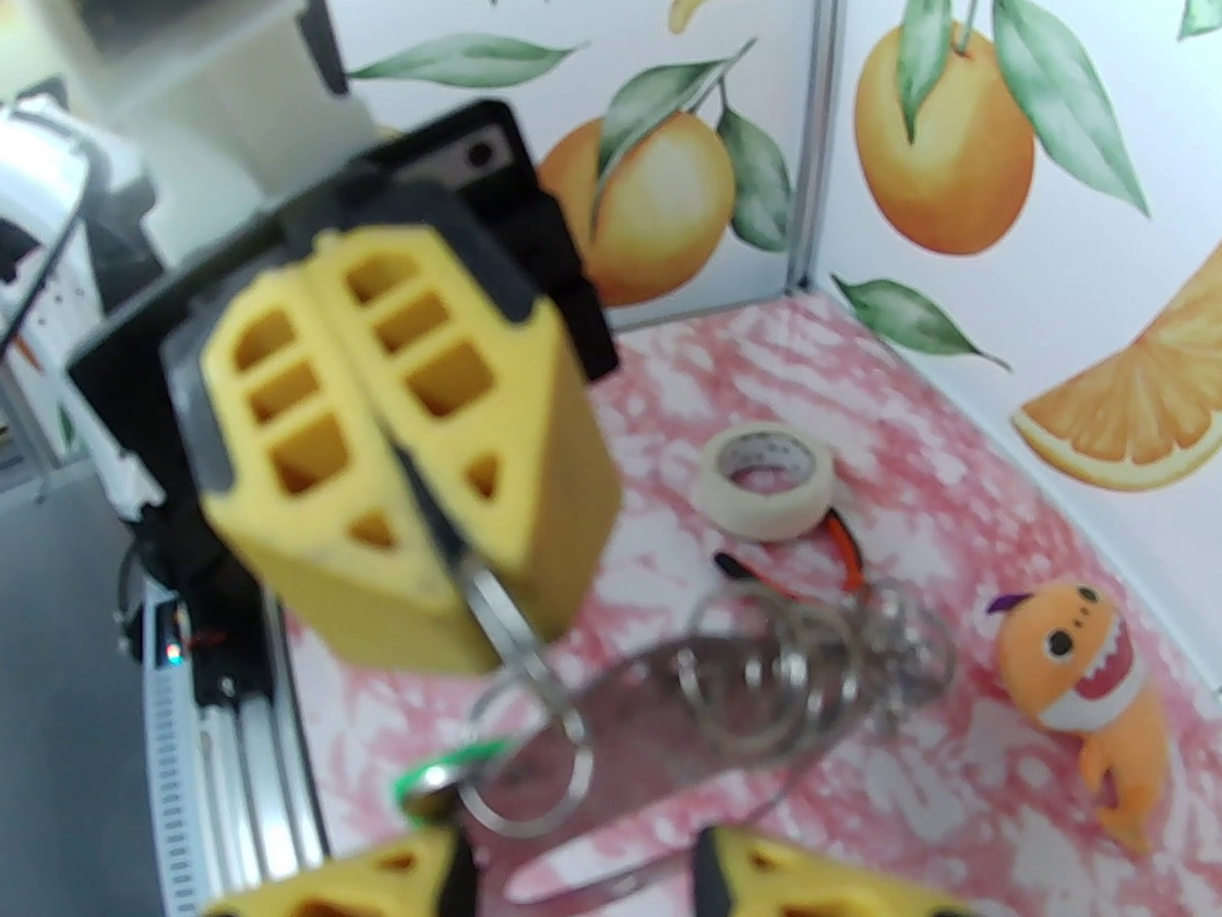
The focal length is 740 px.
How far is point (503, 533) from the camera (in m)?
0.076
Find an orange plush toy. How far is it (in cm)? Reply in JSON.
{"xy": [1069, 668], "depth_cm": 40.1}
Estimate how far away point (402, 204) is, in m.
0.103
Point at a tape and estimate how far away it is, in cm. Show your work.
Pixel: (764, 516)
Edge pixels: (698, 474), (834, 489)
Size in the image = sqrt((834 - 698)^2 + (489 - 474)^2) = 137 px
Actual size: about 11.4 cm
Distance from the camera = focal length * actual size / size in the image = 740 * 11.4 / 137 = 61.6 cm
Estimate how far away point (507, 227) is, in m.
0.136
